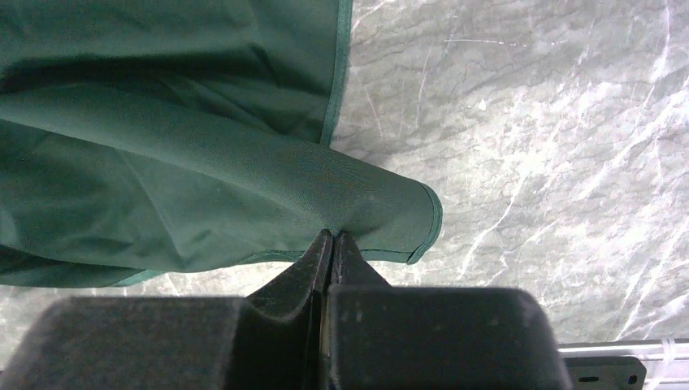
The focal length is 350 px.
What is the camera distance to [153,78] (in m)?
0.226

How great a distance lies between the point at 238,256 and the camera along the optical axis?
275 millimetres

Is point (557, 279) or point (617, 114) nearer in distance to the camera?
point (617, 114)

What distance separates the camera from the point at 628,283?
0.884 feet

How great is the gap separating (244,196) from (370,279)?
0.183 metres

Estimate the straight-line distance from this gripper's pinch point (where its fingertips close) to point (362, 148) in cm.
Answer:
10.5

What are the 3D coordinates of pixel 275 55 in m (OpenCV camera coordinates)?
(-0.047, -0.084, 0.216)

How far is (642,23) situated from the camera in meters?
0.200

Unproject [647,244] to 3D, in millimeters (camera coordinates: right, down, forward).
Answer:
(218, 37, 255)

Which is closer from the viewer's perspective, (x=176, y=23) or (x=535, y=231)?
(x=176, y=23)

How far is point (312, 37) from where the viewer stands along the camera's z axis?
212 millimetres

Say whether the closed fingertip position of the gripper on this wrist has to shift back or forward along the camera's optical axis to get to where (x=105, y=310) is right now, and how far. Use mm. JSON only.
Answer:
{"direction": "back", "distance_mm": 116}

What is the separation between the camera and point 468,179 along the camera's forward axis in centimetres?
24.5

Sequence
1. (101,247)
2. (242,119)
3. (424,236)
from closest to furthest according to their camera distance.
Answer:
(424,236)
(242,119)
(101,247)

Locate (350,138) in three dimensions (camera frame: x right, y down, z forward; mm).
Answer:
(0, -37, 239)

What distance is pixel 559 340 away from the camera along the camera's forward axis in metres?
0.297

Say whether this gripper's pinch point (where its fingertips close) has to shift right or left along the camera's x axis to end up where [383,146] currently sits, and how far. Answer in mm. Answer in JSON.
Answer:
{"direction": "right", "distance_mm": 28}

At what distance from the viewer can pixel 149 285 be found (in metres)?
0.305

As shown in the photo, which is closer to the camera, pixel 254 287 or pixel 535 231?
pixel 535 231

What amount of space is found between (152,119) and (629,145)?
30.3 centimetres

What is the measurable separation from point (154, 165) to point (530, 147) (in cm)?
26.1

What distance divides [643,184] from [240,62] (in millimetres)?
280

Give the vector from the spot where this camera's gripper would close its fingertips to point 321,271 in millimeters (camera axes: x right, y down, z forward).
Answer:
(-2, 3, -52)

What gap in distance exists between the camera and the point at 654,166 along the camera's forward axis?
0.232 m

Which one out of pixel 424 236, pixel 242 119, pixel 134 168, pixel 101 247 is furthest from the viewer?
pixel 101 247

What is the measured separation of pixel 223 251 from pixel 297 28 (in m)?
0.171

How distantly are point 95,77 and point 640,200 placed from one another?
0.376 metres
